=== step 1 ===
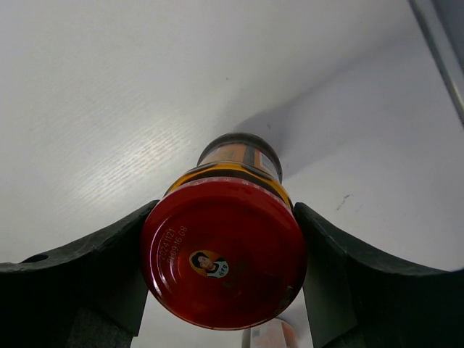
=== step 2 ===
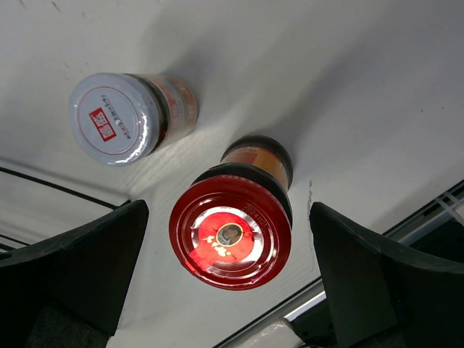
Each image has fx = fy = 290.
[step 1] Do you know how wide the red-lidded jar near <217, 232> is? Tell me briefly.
Around 62 mm, I'd say.
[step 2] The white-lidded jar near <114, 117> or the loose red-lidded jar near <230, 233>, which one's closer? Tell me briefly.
The loose red-lidded jar sits closer.
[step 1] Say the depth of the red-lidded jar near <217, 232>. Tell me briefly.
109 mm.
